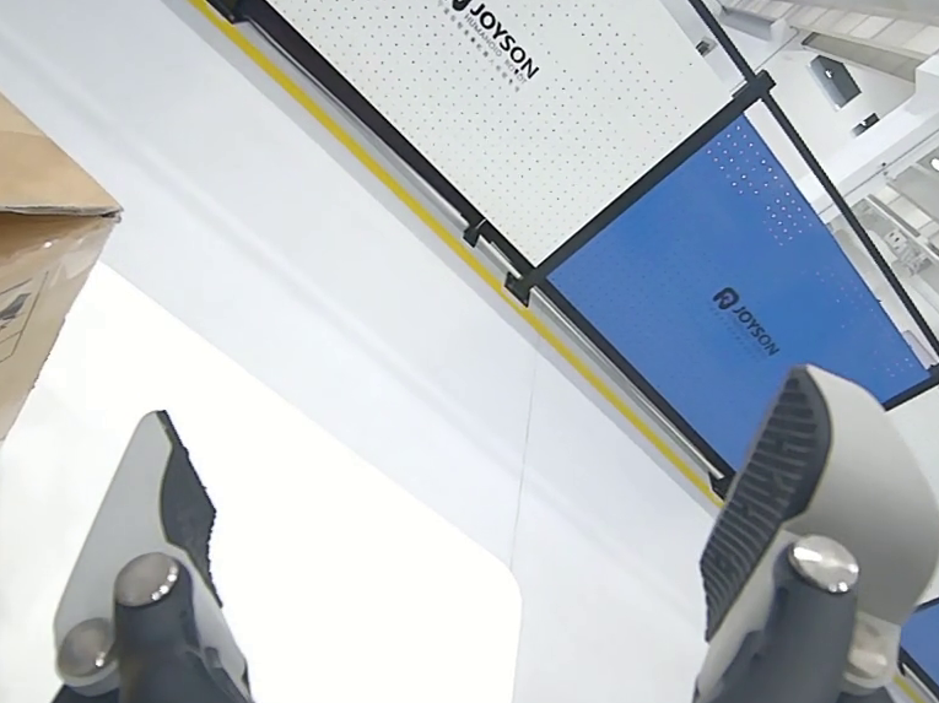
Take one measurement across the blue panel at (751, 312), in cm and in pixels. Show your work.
Real size: about 99.3 cm
Edge pixels: (643, 392), (840, 248)
Apparent size = sqrt((840 - 643)^2 + (392 - 248)^2) = 244 px
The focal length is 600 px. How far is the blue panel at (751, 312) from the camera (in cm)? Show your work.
Distance from the camera = focal length * real size / apparent size = 600 * 99.3 / 244 = 244.2 cm
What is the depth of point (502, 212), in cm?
209.5
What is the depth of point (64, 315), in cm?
22.2
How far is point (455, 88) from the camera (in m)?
1.865
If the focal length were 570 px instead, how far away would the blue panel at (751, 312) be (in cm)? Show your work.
Distance from the camera = focal length * real size / apparent size = 570 * 99.3 / 244 = 232.0 cm
